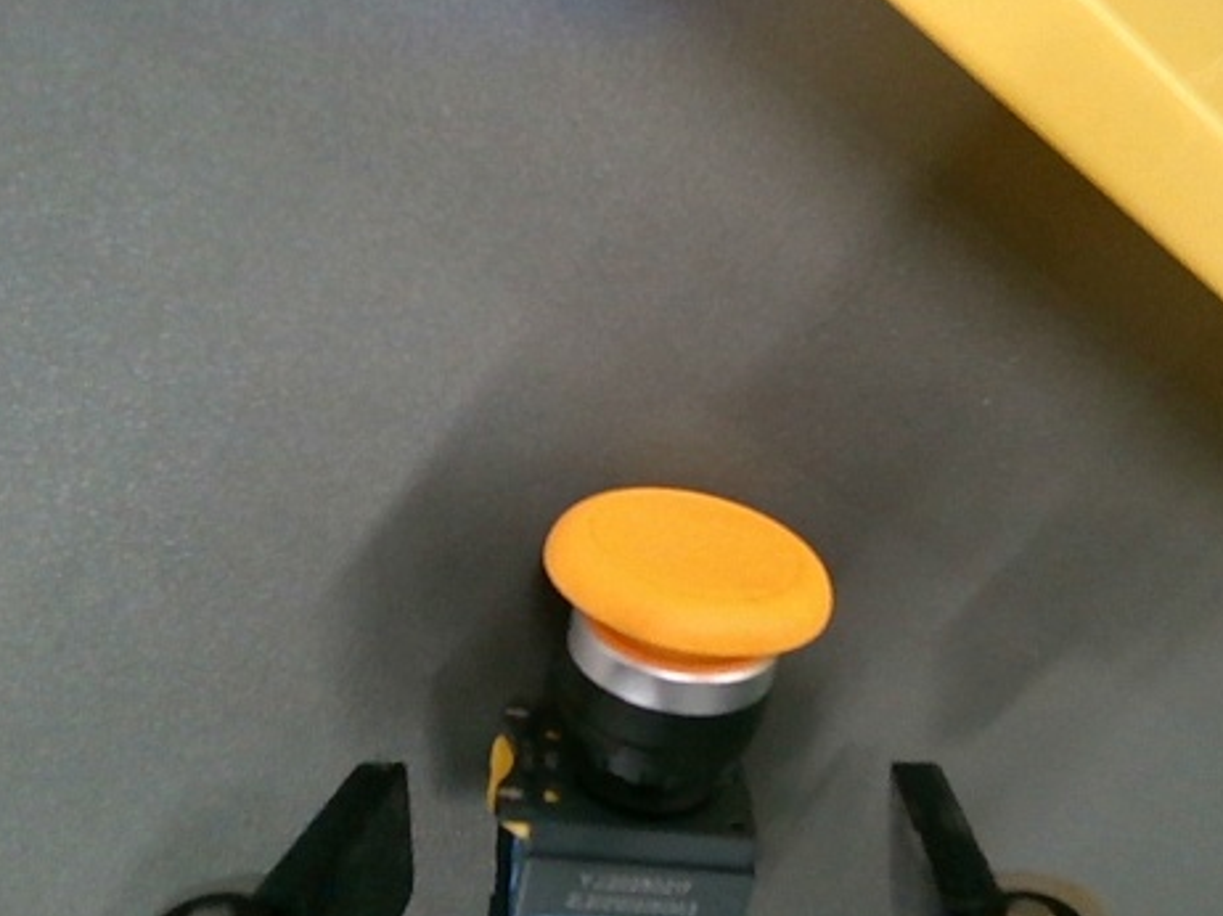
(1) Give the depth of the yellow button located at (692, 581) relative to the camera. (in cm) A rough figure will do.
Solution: 13
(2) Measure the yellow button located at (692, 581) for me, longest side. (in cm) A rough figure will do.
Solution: 4
